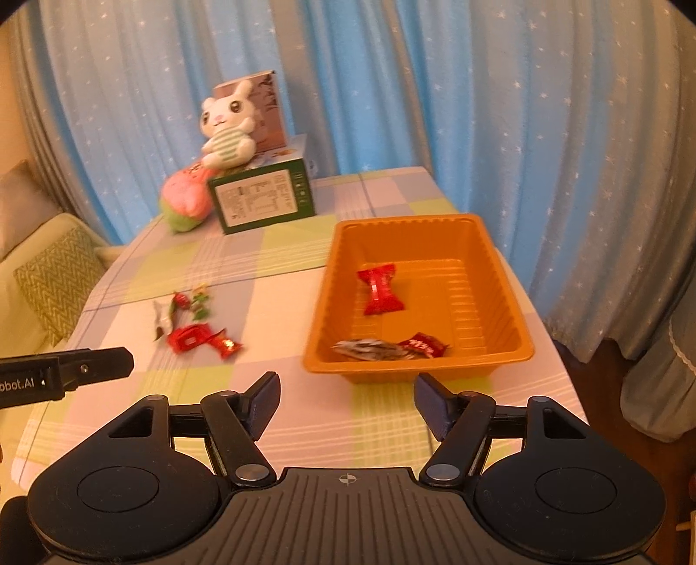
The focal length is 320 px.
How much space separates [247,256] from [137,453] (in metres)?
0.549

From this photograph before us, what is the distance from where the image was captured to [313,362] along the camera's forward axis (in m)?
0.297

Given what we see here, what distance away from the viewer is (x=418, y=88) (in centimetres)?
66.4

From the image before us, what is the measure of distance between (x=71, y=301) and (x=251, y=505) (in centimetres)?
146.4

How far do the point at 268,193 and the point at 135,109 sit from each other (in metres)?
0.816

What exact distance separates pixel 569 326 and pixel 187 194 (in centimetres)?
137.3

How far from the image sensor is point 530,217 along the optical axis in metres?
0.875

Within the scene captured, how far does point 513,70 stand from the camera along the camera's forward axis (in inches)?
22.67

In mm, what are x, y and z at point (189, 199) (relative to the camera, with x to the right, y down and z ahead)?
(-347, -227, 642)

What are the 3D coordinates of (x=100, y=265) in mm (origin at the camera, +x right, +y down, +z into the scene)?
(-1106, -160, 1162)

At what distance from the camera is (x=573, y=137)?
0.663 metres

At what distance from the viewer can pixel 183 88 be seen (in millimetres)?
766

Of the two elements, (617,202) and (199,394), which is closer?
(199,394)

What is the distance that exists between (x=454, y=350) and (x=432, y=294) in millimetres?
101

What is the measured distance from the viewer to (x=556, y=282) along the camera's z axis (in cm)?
102.2

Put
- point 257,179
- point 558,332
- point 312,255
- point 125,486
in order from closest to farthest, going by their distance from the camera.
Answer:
point 125,486, point 312,255, point 257,179, point 558,332

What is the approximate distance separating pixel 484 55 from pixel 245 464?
0.917m

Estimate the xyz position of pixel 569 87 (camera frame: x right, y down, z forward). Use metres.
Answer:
(0.589, -0.566, 0.570)

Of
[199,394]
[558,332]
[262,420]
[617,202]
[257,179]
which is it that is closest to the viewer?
[262,420]

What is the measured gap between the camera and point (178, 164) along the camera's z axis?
95.9 centimetres

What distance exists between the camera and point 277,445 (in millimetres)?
303

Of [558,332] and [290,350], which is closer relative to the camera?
[290,350]
